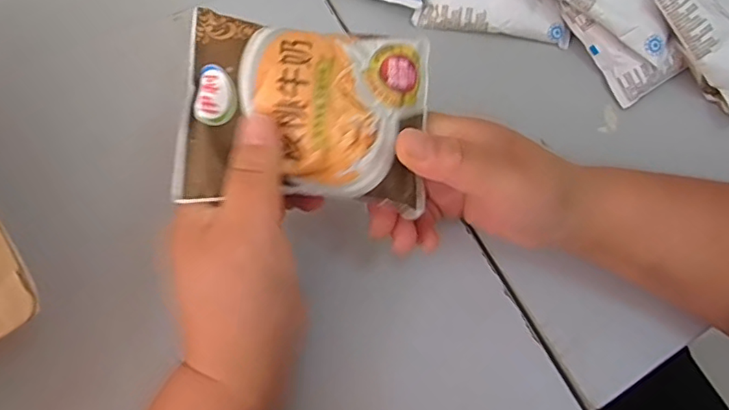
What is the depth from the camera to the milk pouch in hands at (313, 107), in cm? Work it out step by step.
Edge pixels: (183, 117), (426, 115)
Actual size parallel to the image plane ≈ 12.5 cm
Size in the image = √((426 − 183)² + (117 − 115)²) = 243 px
Focal length ≈ 550 px
Distance from the camera = focal length × actual size / size in the image = 550 × 12.5 / 243 = 28.3 cm
